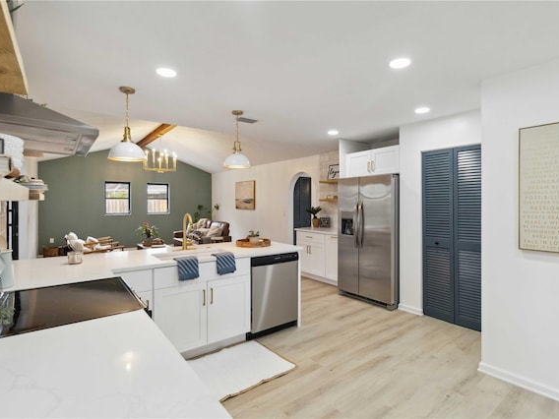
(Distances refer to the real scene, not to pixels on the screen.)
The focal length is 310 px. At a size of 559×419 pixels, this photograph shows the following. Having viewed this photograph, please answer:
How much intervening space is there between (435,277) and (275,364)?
7.14 ft

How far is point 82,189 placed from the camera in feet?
28.1

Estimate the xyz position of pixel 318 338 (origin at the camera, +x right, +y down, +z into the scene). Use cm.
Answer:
(40, 131, 314)

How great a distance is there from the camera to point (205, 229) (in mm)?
8917

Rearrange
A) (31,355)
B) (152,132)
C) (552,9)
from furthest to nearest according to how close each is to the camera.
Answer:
(152,132)
(552,9)
(31,355)

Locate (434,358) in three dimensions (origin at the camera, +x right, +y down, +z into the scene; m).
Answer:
(1.37, 1.32, 2.71)

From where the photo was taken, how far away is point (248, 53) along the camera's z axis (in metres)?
2.07

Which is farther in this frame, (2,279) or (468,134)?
(468,134)

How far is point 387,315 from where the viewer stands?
378 centimetres

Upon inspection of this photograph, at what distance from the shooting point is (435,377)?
2.42 m

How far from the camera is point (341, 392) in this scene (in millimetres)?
2238

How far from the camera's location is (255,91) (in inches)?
109

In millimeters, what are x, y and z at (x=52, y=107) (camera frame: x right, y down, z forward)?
(-2423, -1090, 3415)

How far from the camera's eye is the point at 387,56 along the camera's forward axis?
6.82 feet

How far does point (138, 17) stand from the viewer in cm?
169

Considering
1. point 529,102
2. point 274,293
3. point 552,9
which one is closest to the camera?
point 552,9

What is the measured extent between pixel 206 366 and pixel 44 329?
1674 mm

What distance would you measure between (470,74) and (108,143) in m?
7.83

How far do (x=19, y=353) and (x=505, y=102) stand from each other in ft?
10.3

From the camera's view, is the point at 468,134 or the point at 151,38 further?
the point at 468,134

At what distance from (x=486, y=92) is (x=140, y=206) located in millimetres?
9002

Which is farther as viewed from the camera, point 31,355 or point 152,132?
point 152,132

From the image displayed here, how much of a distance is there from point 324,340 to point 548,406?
1.72m
